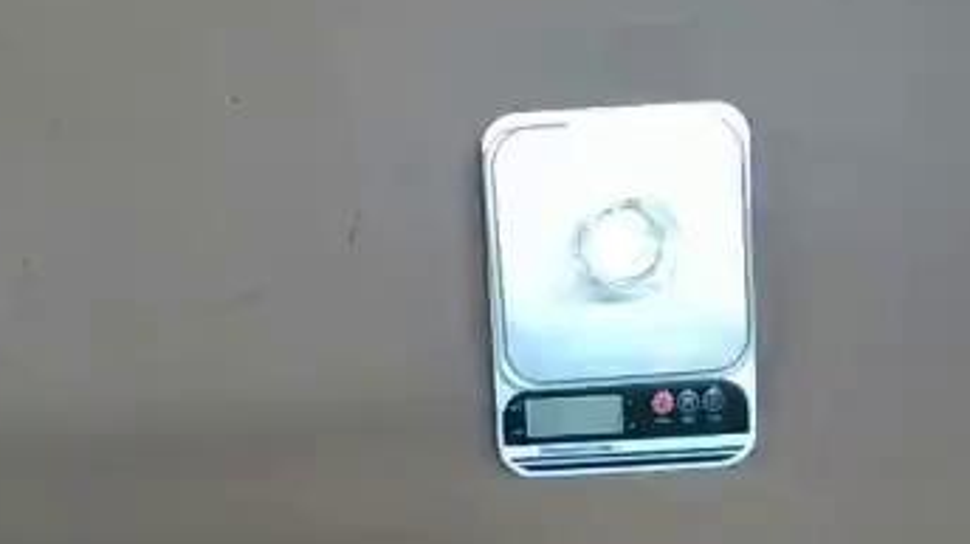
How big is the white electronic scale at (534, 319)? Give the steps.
Actual size ≈ 20.3 cm
Opposite edges: (613, 108), (631, 472)
Apparent size = sqrt((631 - 613)^2 + (472 - 108)^2) = 364 px
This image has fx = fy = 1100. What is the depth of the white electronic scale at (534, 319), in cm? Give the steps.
Depth = focal length * actual size / apparent size = 1100 * 20.3 / 364 = 61.3 cm
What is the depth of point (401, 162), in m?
0.62
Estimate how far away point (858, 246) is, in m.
0.62
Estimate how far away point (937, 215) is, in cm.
62.2
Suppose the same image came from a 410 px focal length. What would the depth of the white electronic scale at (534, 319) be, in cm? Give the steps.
Depth = focal length * actual size / apparent size = 410 * 20.3 / 364 = 22.9 cm
